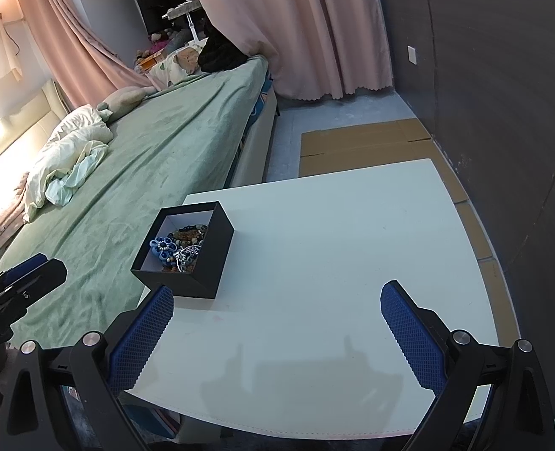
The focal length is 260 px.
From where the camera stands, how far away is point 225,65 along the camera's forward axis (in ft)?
4.192

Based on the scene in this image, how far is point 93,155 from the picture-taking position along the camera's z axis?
896 mm

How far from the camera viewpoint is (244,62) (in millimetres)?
1280

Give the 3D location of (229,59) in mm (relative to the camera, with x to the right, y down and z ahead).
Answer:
(-280, -952, 1267)

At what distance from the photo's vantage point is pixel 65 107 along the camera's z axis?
1645mm

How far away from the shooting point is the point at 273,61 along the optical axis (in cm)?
144.8

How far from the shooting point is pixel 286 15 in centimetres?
116.5

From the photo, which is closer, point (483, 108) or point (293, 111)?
point (483, 108)

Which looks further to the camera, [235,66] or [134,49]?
[134,49]

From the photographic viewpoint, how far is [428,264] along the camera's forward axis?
0.256 meters

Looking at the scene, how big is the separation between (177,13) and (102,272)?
1.849m

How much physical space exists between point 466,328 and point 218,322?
10.77 inches

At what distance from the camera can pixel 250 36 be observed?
1235mm

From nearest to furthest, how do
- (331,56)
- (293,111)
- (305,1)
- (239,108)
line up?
(239,108)
(305,1)
(331,56)
(293,111)

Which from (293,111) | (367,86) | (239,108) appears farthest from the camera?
(293,111)

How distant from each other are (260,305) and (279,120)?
5.125 ft

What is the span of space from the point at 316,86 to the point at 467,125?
108.9cm

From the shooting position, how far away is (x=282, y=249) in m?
0.340

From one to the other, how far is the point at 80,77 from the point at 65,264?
2079 millimetres

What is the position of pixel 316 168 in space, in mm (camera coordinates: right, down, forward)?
(181, -262, 1180)

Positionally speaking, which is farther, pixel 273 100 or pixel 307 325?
pixel 273 100

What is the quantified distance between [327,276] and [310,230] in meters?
0.077

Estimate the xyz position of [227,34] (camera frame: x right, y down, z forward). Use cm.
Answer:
(-28.9, -109.6, 118.3)
